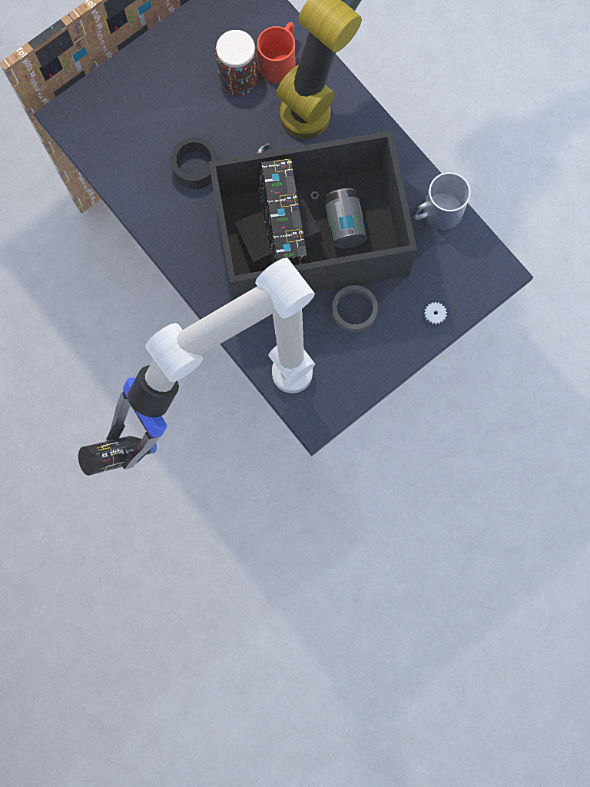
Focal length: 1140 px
Q: Which is nearer in depth, the box seen at (282, 211) or the bottle seen at (108, 454)?
A: The bottle, I think.
Q: At what distance from the camera does the point at (231, 402) appear?
A: I'd estimate 3.01 meters.
Q: In three-dimensional space, how far apart are the mug seen at (276, 52) and the bottle seen at (108, 454)?
A: The distance is about 1.08 meters.
Q: The mug seen at (276, 52) is how far from the camera?
A: Roughly 2.55 meters.
Q: Give me the direct distance from the box seen at (282, 211) to the point at (303, 127).
A: Approximately 0.30 meters.
Q: please estimate depth for the point at (44, 125)
A: The point at (44, 125) sits about 2.53 meters away.
